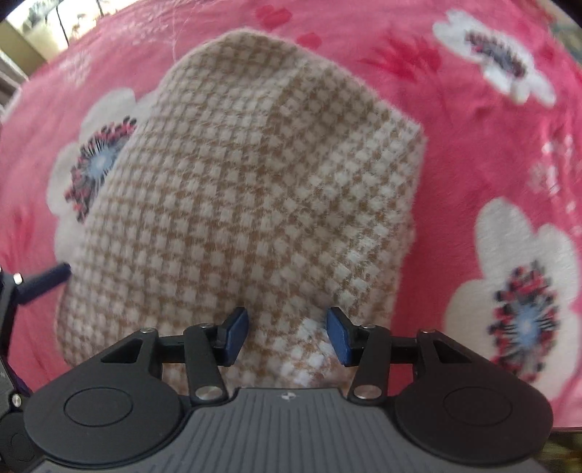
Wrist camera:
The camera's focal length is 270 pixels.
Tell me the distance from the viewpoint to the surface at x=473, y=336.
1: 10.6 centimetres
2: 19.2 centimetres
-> 2: 19.2 centimetres
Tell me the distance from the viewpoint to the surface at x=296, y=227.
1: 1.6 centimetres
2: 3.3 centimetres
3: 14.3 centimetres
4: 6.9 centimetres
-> 3: 14.3 centimetres
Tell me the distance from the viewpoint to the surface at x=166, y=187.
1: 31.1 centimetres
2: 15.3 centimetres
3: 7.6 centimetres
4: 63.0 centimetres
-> 2: 15.3 centimetres
